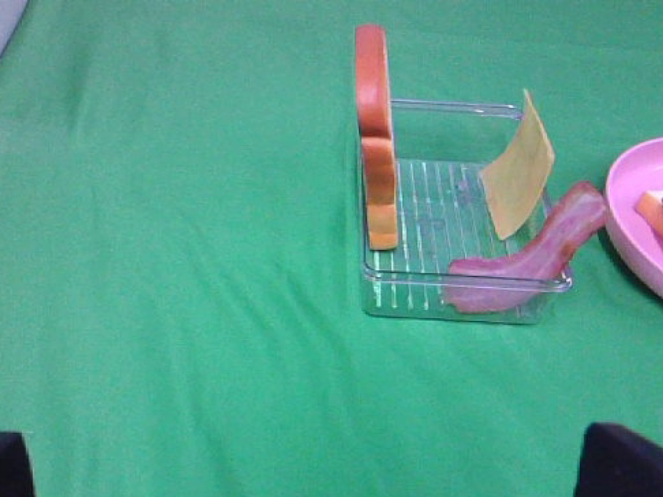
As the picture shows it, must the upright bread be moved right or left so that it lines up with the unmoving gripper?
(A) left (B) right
(A)

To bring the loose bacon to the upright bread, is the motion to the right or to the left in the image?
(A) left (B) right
(A)

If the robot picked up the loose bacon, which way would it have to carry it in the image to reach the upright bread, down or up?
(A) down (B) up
(B)

